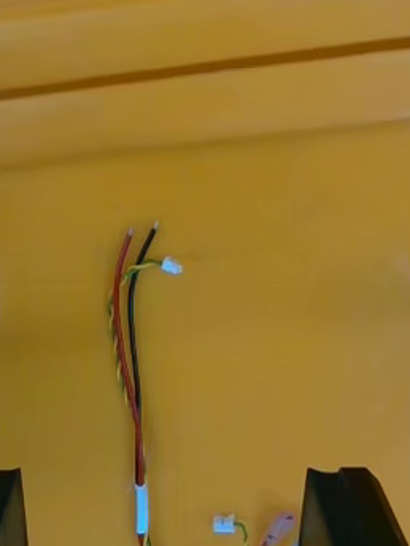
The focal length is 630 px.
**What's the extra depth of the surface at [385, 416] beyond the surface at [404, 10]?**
4.8 in

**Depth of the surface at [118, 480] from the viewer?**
10.1 in

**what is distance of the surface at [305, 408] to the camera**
9.6 in

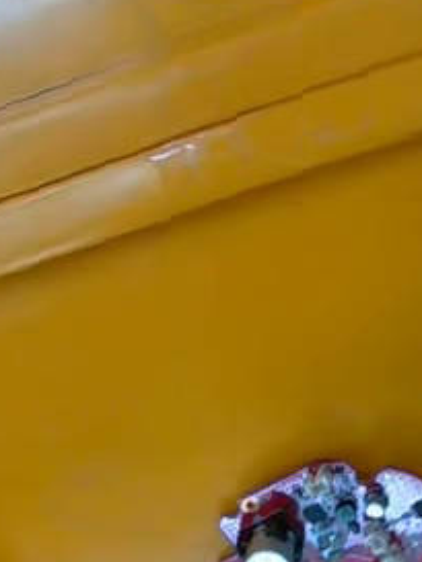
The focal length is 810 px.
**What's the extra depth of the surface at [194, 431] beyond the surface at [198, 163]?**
3.4 in

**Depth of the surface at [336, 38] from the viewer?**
6.6 in

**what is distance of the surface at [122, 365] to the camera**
10.2 in

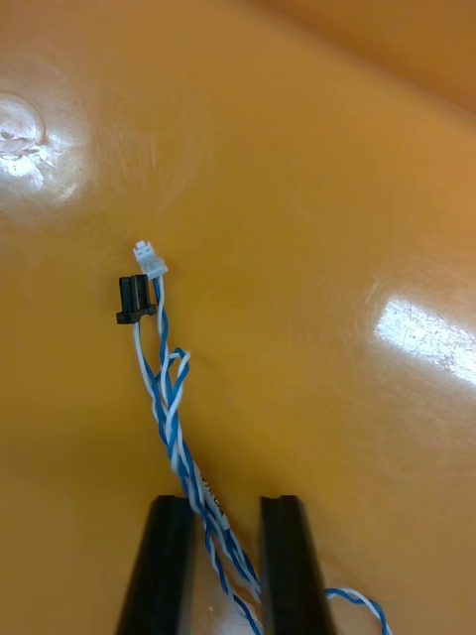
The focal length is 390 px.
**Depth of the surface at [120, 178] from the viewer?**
3.9 in

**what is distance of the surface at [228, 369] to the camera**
4.1 in

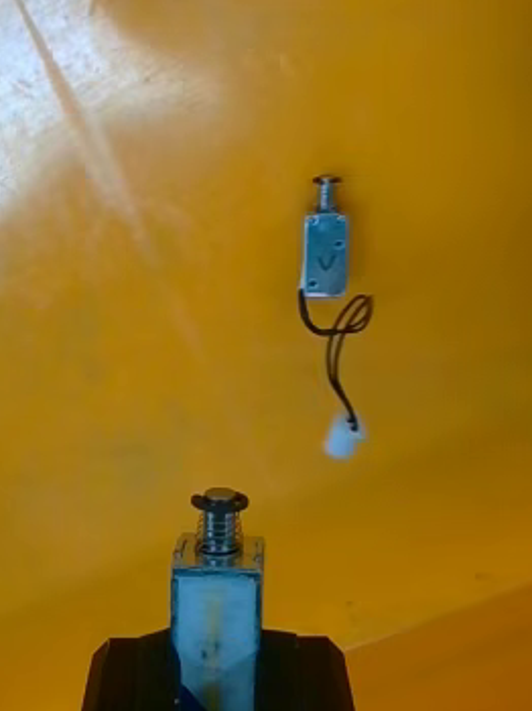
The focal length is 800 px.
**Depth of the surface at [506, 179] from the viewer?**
7.6 in

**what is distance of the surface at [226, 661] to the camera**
4.0 in

